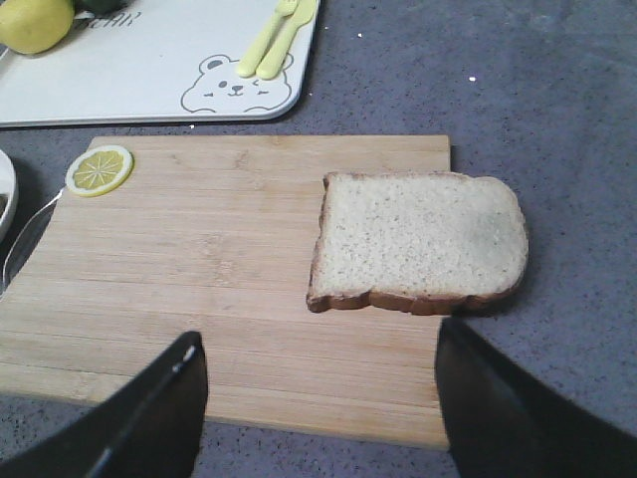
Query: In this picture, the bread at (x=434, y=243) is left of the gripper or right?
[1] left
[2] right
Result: [2] right
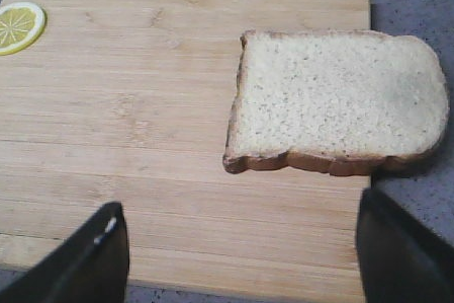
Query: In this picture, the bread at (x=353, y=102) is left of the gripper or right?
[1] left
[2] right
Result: [2] right
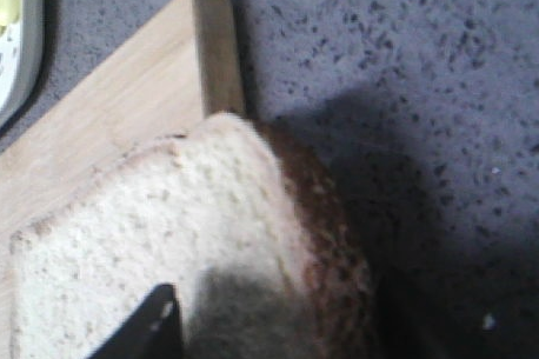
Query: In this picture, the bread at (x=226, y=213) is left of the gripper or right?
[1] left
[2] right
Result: [1] left
